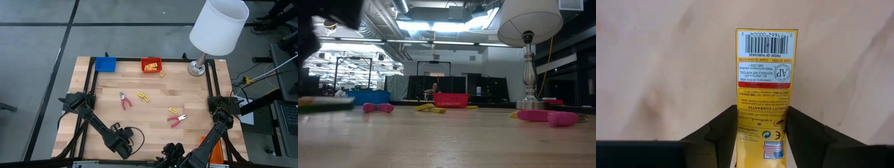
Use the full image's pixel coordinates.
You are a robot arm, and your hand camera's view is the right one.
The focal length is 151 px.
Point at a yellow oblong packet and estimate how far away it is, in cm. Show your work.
Position in the image: (764, 70)
Edge pixels: (737, 98), (789, 98)
Apparent size = 789 - 737 = 52 px
True size ≈ 3.3 cm
Distance from the camera = focal length · true size / apparent size = 151 · 3.3 / 52 = 9.6 cm
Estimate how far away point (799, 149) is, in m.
0.080
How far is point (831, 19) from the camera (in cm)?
12.2
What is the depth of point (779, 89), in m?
0.093
